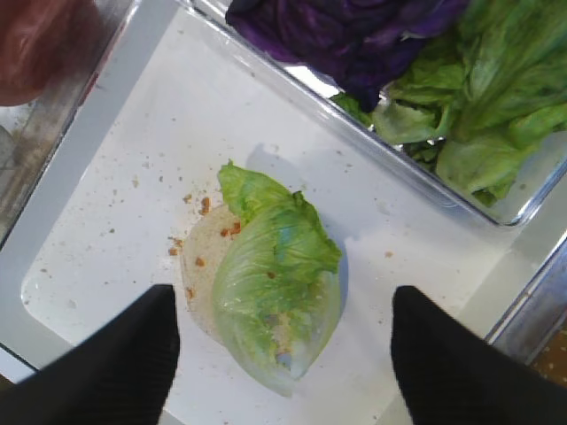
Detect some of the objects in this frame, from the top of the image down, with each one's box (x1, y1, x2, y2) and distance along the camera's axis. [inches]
1. purple cabbage: [226, 0, 470, 112]; 8.3 in
2. clear rectangular container: [192, 0, 567, 227]; 9.4 in
3. clear rectangular container: [0, 0, 140, 245]; 10.4 in
4. green lettuce leaf: [371, 0, 567, 205]; 8.6 in
5. red tomato: [0, 0, 101, 106]; 8.0 in
6. white tray: [0, 10, 560, 425]; 10.1 in
7. green lettuce leaf: [330, 92, 372, 128]; 9.4 in
8. green lettuce leaf: [403, 141, 445, 172]; 9.1 in
9. green lettuce leaf: [213, 163, 341, 396]; 8.9 in
10. round tortilla: [182, 205, 240, 344]; 10.1 in
11. clear rectangular container: [489, 234, 567, 364]; 9.1 in

